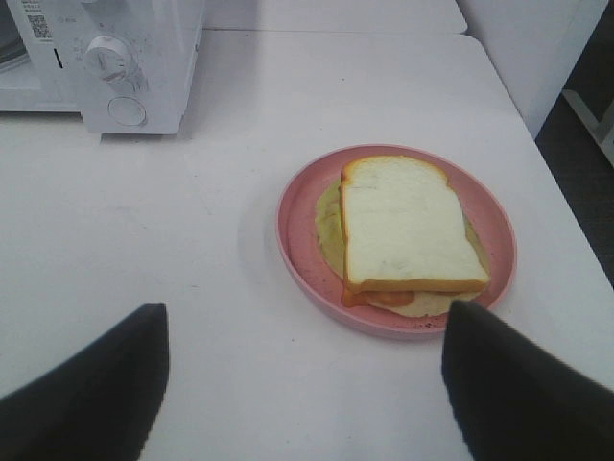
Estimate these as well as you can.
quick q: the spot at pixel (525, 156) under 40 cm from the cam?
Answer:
Nope
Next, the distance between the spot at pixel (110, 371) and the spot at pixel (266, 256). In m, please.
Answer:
0.349
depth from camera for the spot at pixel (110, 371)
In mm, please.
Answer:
86
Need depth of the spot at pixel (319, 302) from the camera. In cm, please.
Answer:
37.9
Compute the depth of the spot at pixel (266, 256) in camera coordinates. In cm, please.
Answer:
43.5
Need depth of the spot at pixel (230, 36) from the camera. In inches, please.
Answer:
26.4
